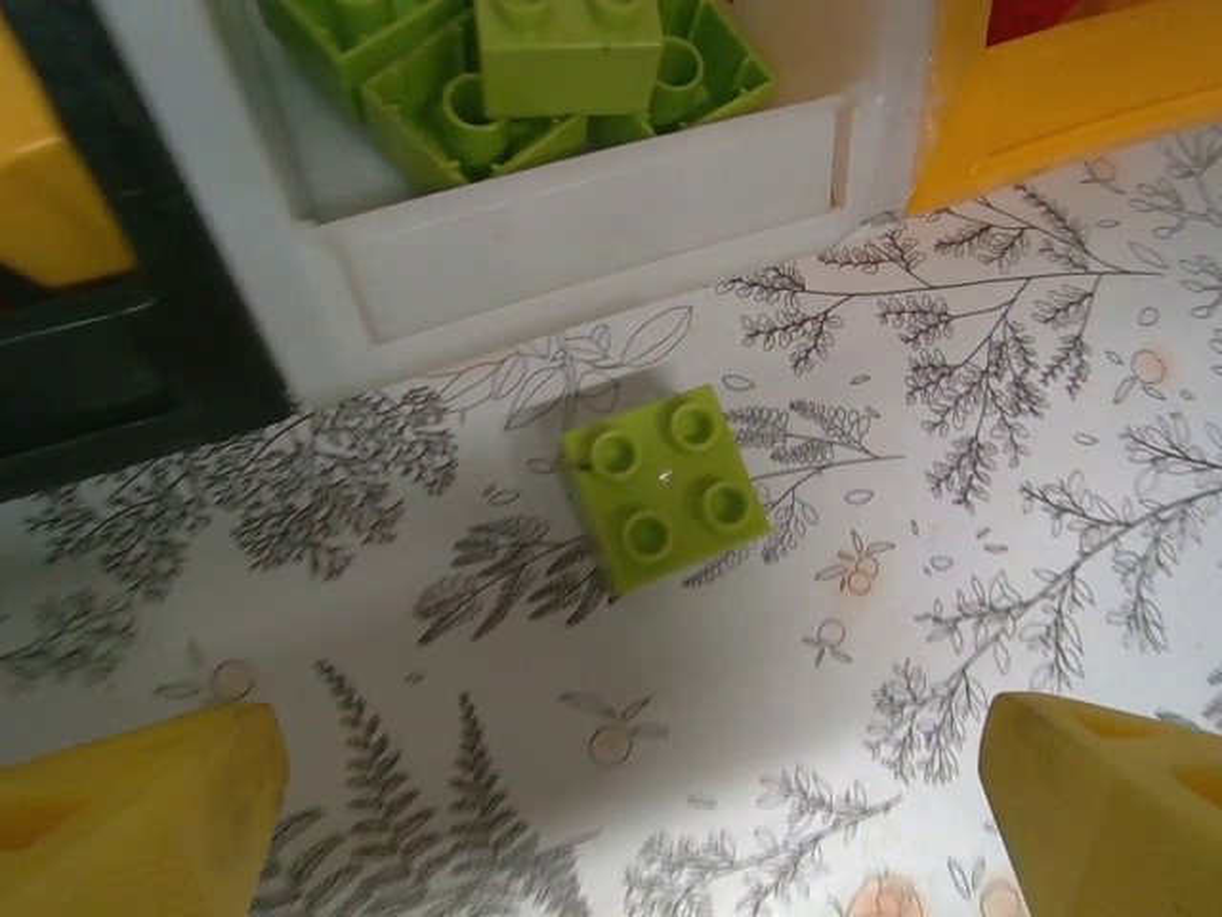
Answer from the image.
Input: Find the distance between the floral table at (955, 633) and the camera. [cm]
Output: Roughly 16.2 centimeters from the viewpoint.
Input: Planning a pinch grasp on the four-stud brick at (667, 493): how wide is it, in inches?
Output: 1.3 inches wide.
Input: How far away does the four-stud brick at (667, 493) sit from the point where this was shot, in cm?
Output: Maybe 13.9 centimeters.
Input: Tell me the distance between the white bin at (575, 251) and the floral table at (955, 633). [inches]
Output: It's about 4.5 inches.
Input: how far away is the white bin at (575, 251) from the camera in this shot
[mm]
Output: Roughly 128 millimeters.
